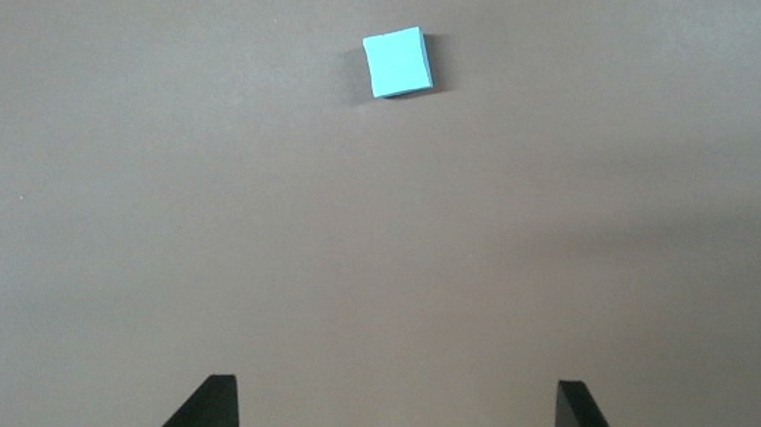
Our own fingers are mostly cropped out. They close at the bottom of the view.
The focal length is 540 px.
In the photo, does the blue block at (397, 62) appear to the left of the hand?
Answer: Yes.
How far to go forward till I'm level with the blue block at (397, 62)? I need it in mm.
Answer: Roughly 393 millimeters.
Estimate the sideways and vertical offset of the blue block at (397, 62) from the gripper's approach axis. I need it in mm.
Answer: 25 millimeters to the left, 173 millimeters up.
